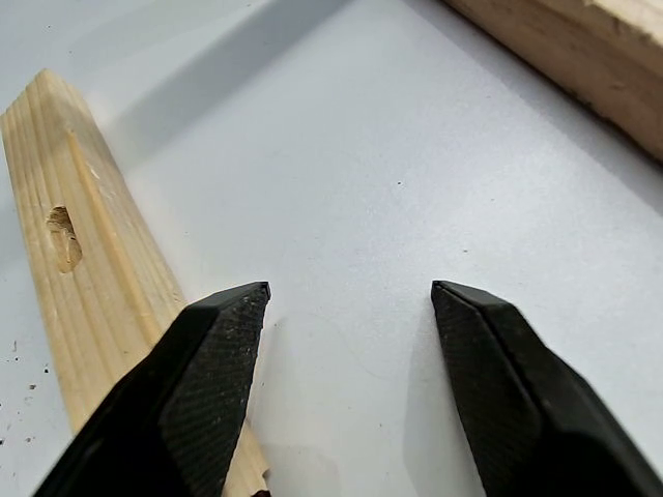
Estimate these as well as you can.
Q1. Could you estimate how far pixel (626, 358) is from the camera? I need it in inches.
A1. 3.3

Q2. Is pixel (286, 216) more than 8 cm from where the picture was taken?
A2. yes

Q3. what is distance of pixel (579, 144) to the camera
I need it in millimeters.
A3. 107

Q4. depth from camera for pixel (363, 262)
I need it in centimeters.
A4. 11.2

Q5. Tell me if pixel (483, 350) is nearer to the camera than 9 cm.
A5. yes

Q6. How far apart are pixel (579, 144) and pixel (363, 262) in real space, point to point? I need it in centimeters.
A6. 8.4

